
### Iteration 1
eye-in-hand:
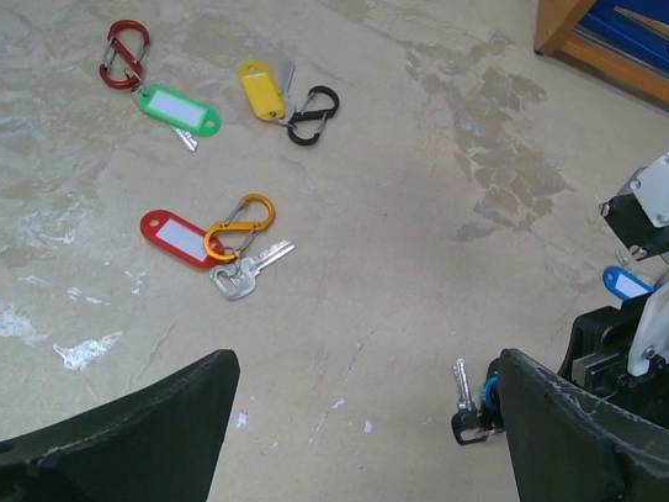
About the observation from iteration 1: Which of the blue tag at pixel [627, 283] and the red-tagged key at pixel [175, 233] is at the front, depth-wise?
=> red-tagged key

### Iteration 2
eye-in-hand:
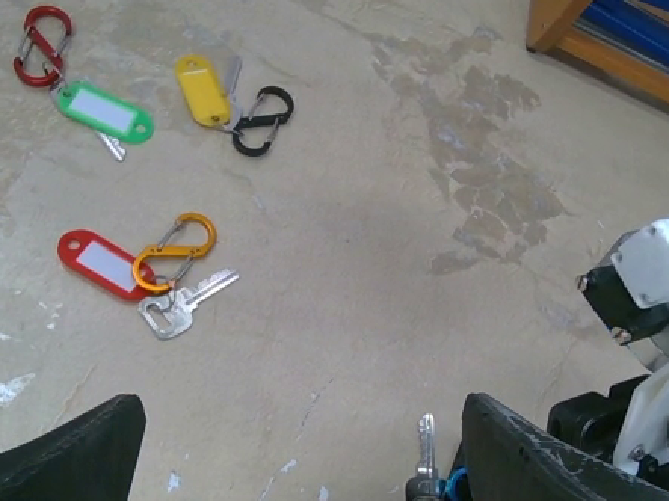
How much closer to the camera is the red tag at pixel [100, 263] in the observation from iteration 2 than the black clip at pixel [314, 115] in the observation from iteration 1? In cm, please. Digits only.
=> 4.3
